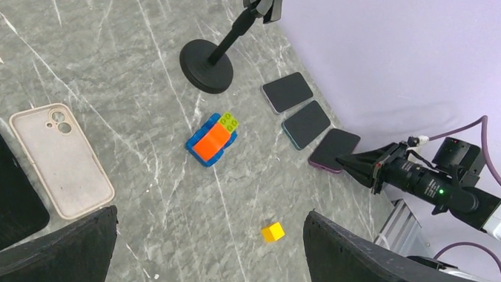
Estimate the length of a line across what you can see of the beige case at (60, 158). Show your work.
Physical span ~ 7.7 cm
Edge pixels: (36, 172), (89, 143)
Span in pixels = sqrt((89 - 36)**2 + (172 - 143)**2) = 60 px
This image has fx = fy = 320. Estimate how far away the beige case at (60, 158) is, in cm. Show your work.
Depth = focal length * physical span / span in pixels = 320 * 7.7 / 60 = 41.1 cm
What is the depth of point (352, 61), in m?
0.737
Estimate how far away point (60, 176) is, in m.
0.408
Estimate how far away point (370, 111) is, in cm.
76.4
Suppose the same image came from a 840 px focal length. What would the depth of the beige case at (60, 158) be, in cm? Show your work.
Depth = focal length * physical span / span in pixels = 840 * 7.7 / 60 = 107.8 cm
